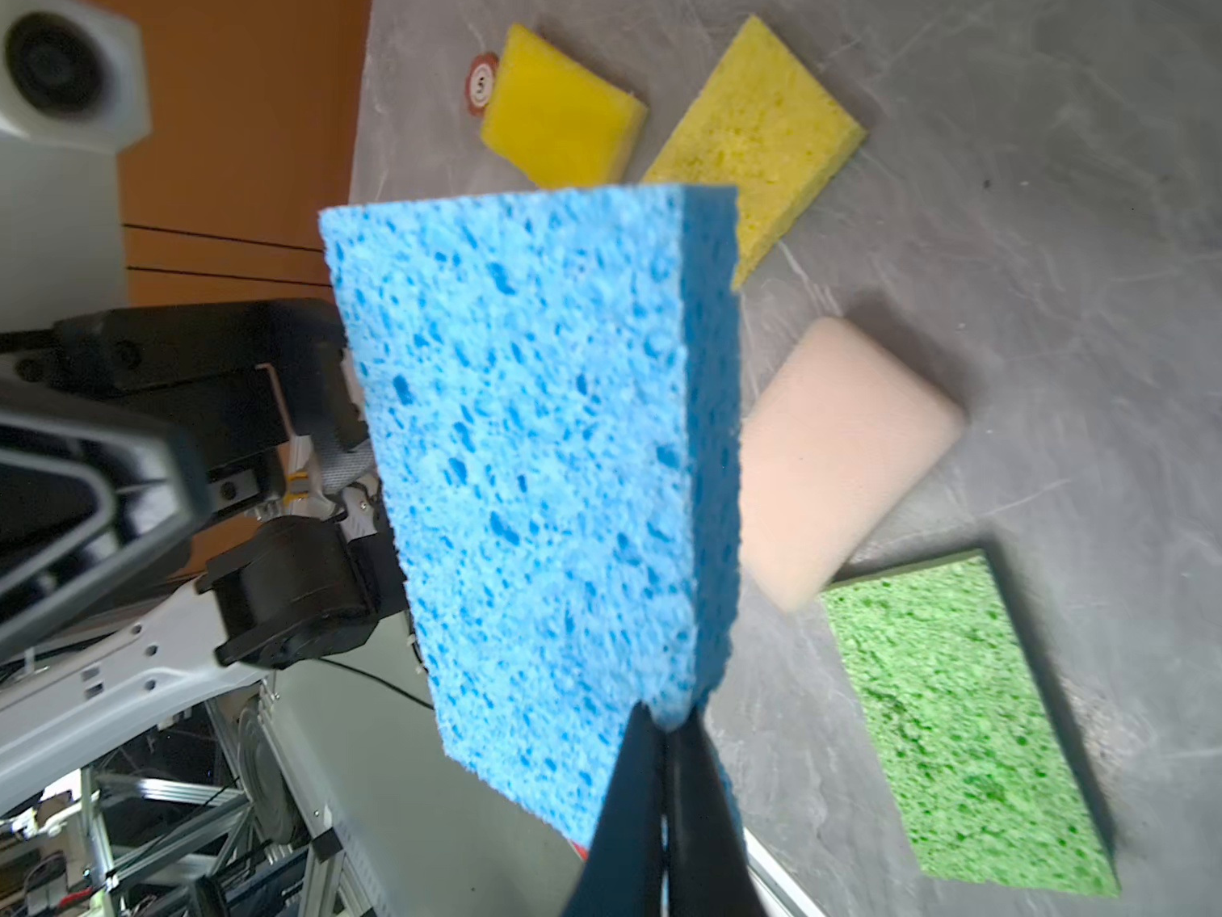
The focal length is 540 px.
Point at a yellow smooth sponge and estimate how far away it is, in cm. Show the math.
Position in the image: (562, 124)
Edge pixels: (522, 170), (586, 69)
Size in the image = sqrt((586 - 522)^2 + (170 - 69)^2) = 120 px
Physical size ≈ 6.8 cm
Distance = focal length * physical size / size in the image = 540 * 6.8 / 120 = 30.6 cm
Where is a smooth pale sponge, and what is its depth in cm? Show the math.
Position in the image: (847, 430)
Edge pixels: (755, 404), (880, 518)
Size in the image = sqrt((880 - 755)^2 + (518 - 404)^2) = 169 px
Physical size ≈ 7.0 cm
Distance = focal length * physical size / size in the image = 540 * 7.0 / 169 = 22.4 cm
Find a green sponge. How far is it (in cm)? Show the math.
Position in the image: (998, 821)
Edge pixels: (887, 777), (1045, 713)
Size in the image = sqrt((1045 - 887)^2 + (777 - 713)^2) = 170 px
Physical size ≈ 7.0 cm
Distance = focal length * physical size / size in the image = 540 * 7.0 / 170 = 22.2 cm
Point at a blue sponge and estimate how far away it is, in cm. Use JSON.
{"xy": [540, 316], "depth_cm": 7.6}
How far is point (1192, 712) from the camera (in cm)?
18.7
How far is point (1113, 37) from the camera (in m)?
0.185
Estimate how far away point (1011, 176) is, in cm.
20.6
